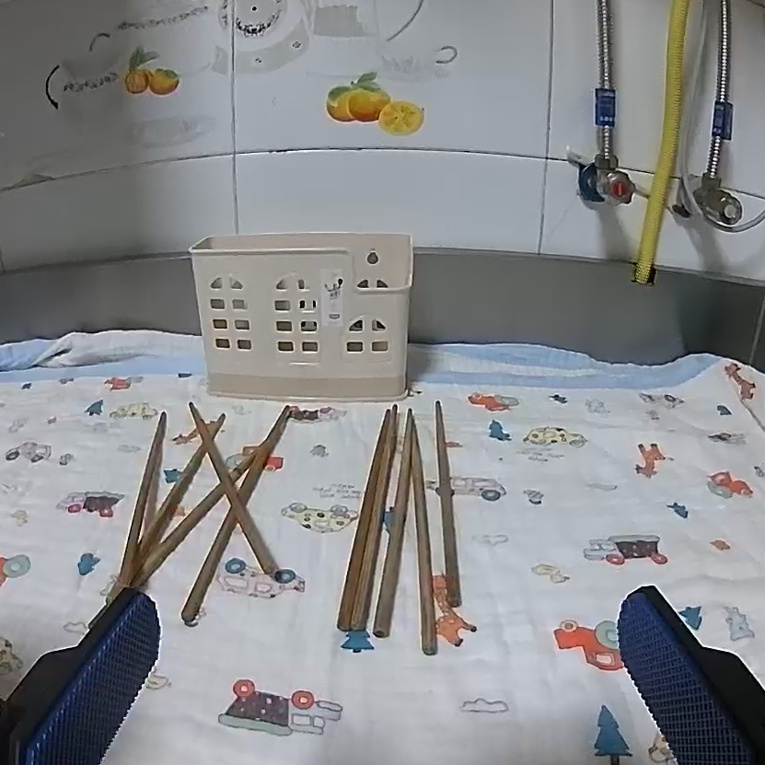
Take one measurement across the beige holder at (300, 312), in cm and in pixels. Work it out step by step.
Actual size ≈ 18.9 cm
Opposite edges: (200, 315), (408, 317)
Apparent size = sqrt((408 - 200)^2 + (317 - 315)^2) = 208 px
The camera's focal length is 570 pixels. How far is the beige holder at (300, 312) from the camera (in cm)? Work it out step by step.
Distance = focal length * actual size / apparent size = 570 * 18.9 / 208 = 51.8 cm
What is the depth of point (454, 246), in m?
0.590
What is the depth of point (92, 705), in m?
0.075
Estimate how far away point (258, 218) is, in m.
0.576
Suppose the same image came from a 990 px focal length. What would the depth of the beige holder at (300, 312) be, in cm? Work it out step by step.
Distance = focal length * actual size / apparent size = 990 * 18.9 / 208 = 90.0 cm
